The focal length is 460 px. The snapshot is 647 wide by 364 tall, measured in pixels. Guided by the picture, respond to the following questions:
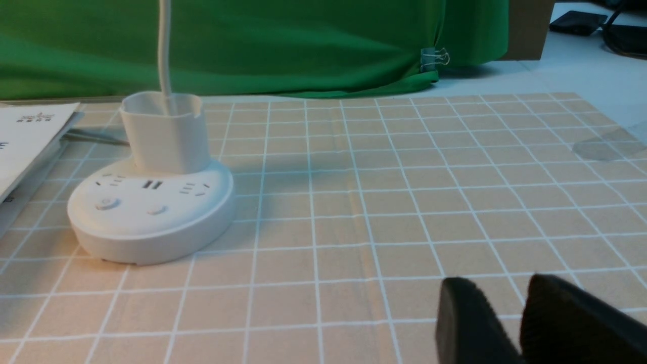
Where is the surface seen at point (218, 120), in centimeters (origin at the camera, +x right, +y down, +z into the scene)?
(-12.8, -8.2, 56.4)

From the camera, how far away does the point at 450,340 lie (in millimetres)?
101

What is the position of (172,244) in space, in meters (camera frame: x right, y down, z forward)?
(-0.115, 0.044, 0.351)

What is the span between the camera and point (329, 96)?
62.5cm

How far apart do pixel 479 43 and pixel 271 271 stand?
1.615 ft

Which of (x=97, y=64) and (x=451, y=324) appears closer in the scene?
(x=451, y=324)

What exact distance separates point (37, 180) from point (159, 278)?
205 mm

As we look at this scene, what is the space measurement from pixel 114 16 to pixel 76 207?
1.063ft

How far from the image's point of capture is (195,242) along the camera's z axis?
36.3cm

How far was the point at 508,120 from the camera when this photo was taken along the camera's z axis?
567 mm

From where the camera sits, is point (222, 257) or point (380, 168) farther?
point (380, 168)

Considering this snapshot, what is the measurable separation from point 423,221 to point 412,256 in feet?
0.151

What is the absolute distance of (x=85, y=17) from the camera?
58.0cm

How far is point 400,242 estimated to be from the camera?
1.246 ft

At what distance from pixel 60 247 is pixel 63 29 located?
34.9 cm

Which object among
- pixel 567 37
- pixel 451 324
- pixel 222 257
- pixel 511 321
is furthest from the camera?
pixel 567 37

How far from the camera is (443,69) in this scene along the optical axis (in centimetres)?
68.3

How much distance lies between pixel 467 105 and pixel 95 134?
460 millimetres

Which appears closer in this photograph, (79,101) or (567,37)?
(79,101)

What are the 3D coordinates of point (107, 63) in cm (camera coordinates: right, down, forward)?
(-28.6, -16.4, 61.1)

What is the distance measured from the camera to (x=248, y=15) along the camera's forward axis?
0.593 m

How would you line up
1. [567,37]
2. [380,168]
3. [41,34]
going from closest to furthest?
[380,168], [41,34], [567,37]

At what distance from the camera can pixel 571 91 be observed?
25.28 inches
